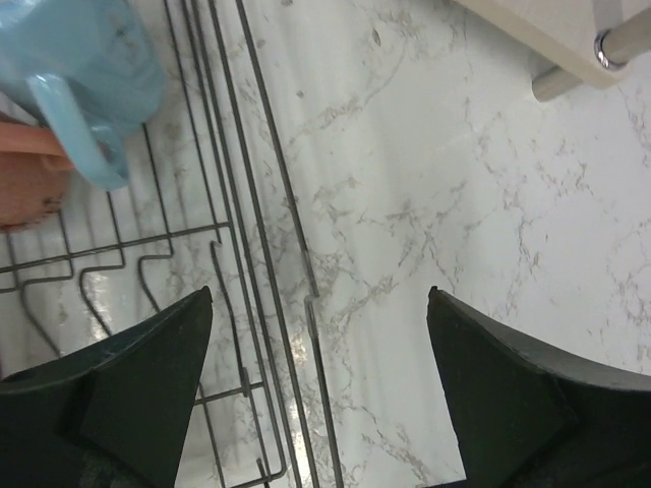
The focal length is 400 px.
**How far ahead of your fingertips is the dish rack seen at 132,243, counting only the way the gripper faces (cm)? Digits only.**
9.6

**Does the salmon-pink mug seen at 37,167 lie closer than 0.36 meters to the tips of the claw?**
Yes.

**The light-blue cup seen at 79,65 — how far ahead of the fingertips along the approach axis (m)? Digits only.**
0.089

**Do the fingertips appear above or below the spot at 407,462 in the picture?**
Above.

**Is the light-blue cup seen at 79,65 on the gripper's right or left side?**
left

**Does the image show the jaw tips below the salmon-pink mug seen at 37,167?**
Yes.

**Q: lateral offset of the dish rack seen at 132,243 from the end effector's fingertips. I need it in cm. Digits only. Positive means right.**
-12.8

